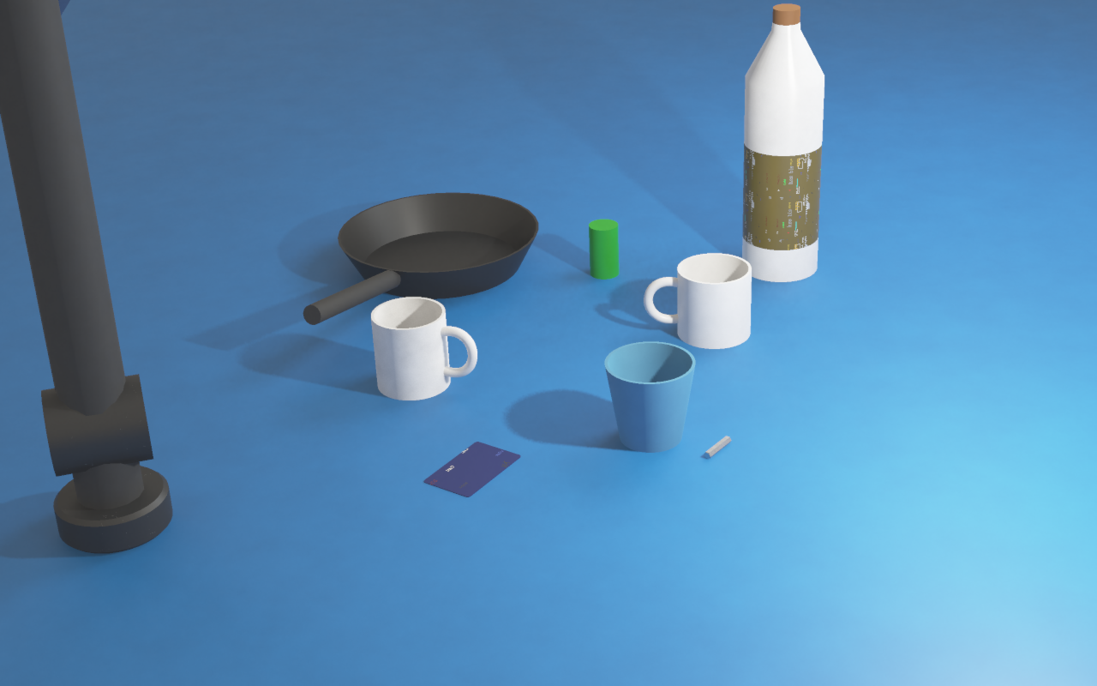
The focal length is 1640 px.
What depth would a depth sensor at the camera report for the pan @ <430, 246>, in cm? 202 centimetres, roughly.
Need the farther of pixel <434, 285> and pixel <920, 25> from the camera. Pixel <920, 25> sits farther back.
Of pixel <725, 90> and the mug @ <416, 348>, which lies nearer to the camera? The mug @ <416, 348> is in front.
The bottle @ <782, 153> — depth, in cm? About 183 centimetres from the camera.
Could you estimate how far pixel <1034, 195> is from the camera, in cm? 210 centimetres from the camera.
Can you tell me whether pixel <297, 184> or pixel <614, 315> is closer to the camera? Pixel <614, 315> is closer.
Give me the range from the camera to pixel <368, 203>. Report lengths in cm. 216 centimetres, roughly.
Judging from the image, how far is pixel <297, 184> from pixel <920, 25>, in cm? ~116 centimetres
